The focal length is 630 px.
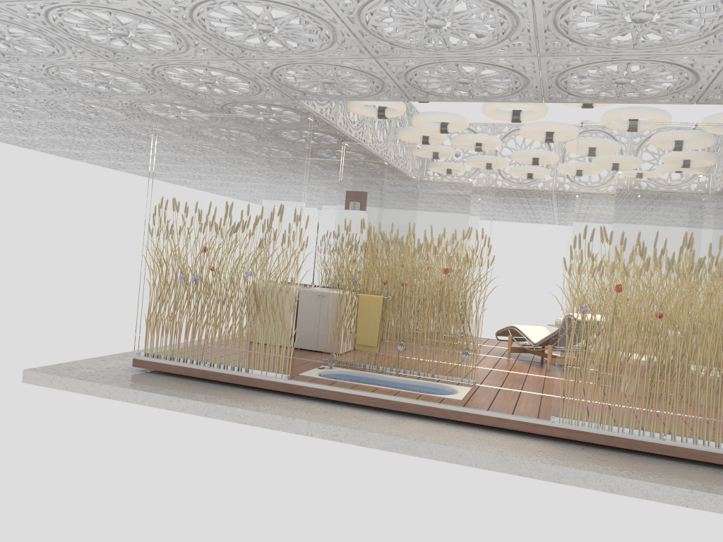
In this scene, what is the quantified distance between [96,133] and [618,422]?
8186mm

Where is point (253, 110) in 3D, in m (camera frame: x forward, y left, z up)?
(6.95, 1.19, 1.78)

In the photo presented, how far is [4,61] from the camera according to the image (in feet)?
19.2

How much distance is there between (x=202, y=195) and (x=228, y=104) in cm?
108

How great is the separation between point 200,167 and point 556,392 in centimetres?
411

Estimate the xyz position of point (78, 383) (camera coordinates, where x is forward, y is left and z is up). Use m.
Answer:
(6.11, 2.77, -1.10)

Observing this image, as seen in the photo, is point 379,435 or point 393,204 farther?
point 393,204

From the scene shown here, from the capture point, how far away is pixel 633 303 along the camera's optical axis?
17.1 feet

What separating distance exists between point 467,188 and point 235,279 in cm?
270

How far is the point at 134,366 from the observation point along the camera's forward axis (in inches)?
265

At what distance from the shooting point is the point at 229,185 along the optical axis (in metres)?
6.38

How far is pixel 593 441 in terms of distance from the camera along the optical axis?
17.4 feet

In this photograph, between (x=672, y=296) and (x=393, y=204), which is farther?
(x=393, y=204)

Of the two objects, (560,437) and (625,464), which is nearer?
(625,464)

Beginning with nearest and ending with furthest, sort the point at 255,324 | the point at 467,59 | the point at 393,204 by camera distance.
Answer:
the point at 467,59 → the point at 255,324 → the point at 393,204

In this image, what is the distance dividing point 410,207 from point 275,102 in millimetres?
1865

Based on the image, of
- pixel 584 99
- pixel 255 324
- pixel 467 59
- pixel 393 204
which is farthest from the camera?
pixel 393 204

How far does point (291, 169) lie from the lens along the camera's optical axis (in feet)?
20.3

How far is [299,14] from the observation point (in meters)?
4.07

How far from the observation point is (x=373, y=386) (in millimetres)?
6246

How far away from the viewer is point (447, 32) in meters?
4.12

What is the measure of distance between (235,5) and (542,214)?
42.1ft

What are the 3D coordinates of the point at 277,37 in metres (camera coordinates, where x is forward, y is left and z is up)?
(4.50, 0.60, 1.68)
